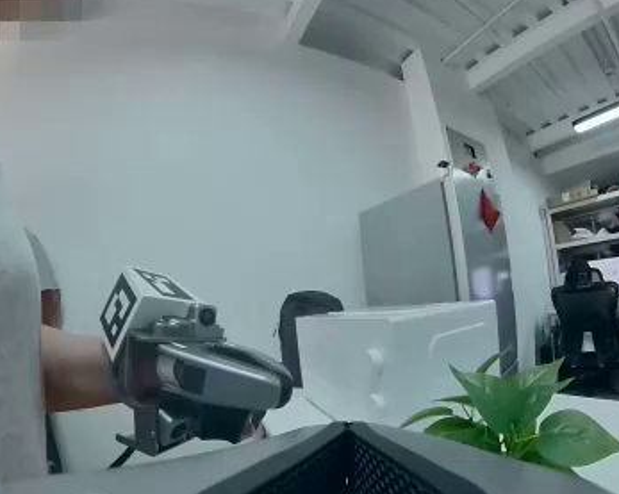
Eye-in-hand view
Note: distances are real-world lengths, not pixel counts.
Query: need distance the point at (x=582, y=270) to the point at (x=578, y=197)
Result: Approximately 1.21m.
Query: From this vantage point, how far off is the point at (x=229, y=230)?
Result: Approximately 1.16m.
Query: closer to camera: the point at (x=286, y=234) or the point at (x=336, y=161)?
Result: The point at (x=286, y=234).
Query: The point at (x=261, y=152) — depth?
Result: Approximately 1.31m.
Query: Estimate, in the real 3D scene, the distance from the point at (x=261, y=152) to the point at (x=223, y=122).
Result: Approximately 0.24m.
